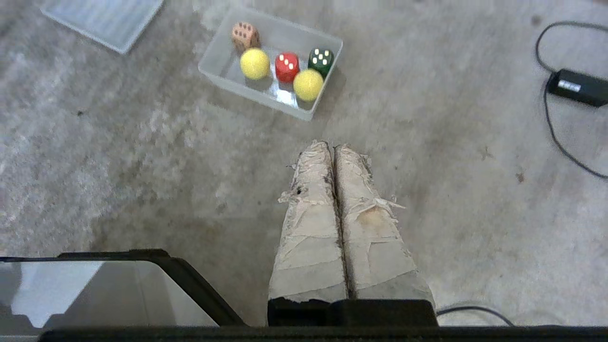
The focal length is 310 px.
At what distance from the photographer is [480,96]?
67.4cm

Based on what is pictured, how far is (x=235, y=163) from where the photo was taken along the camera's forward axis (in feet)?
2.204

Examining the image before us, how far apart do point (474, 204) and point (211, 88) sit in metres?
0.628

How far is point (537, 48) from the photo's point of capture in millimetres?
693

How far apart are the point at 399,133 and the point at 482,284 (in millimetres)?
341

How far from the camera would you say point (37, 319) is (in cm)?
38.2

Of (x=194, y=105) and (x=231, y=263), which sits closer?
(x=231, y=263)

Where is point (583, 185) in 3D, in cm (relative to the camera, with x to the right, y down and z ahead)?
(57.7, 2.6, 62.9)

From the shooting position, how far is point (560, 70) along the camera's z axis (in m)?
0.648

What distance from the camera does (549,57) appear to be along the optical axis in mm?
687

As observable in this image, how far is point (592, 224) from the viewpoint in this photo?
614 millimetres

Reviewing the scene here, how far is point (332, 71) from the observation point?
662 millimetres

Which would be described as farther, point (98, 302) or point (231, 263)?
point (231, 263)

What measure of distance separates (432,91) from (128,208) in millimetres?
716

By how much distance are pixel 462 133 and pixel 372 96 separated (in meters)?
0.211

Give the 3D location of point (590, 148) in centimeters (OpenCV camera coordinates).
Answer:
(60.6, -5.1, 64.3)

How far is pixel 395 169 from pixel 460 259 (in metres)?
0.218

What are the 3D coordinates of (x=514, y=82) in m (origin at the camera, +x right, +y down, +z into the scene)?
(0.469, -0.201, 0.678)

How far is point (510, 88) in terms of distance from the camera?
0.675m

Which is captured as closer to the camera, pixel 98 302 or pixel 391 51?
pixel 98 302

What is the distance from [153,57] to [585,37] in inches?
39.73

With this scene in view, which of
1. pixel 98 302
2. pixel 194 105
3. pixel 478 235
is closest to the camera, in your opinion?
pixel 98 302

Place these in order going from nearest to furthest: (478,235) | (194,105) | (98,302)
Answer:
1. (98,302)
2. (478,235)
3. (194,105)
